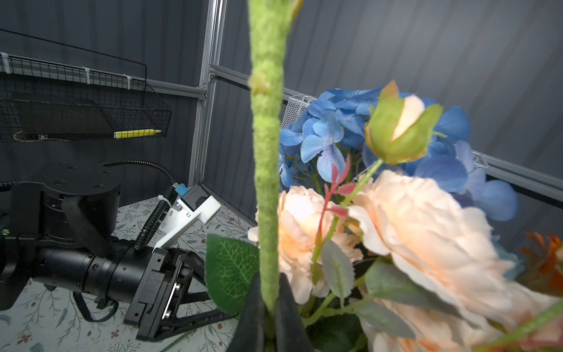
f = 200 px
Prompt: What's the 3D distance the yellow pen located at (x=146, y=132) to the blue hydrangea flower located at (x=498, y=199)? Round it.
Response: about 26 in

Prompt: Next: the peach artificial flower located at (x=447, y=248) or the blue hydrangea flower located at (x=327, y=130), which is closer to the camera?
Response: the peach artificial flower

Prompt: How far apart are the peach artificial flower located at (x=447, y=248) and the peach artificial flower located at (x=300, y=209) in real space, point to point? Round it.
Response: about 3 in

